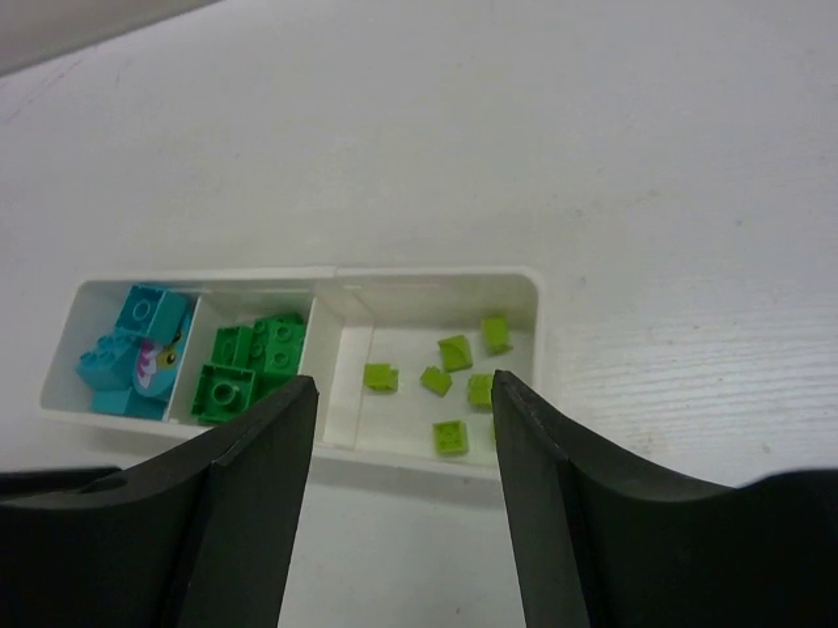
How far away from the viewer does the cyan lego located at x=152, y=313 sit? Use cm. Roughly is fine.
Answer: 32 centimetres
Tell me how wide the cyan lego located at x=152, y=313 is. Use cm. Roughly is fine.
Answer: 4 centimetres
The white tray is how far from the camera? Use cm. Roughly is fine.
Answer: 31 centimetres
